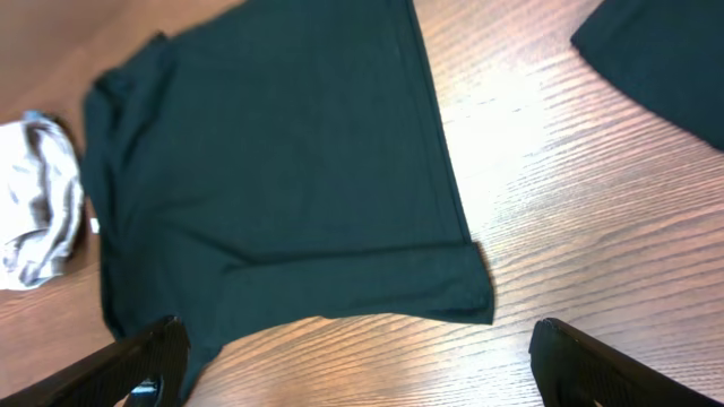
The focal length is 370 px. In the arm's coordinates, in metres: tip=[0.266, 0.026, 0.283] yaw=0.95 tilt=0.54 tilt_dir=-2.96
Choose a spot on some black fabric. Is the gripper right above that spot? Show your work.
Black fabric: pixel (267, 171)
Spot straight below the gripper: (477, 219)
Error right in the image ≈ -0.262 m
Error up in the image ≈ 0.050 m
Image right, in the arm's axes = (cos(yaw), sin(yaw)) = (cos(0.95), sin(0.95)) = (0.582, 0.813)
Image up, in the arm's axes = (-sin(yaw), cos(yaw)) = (-0.813, 0.582)
Move = error right × image right + error up × image up = -0.262 × (0.582, 0.813) + 0.050 × (-0.813, 0.582) = (-0.193, -0.184) m
Target = tip + move = (0.266, 0.026) + (-0.193, -0.184) = (0.073, -0.158) m
Distance to move = √((-0.193)² + (-0.184)²) = 0.267 m
Lined up (within 0.02 m)? 0.267 ≥ 0.02, so no
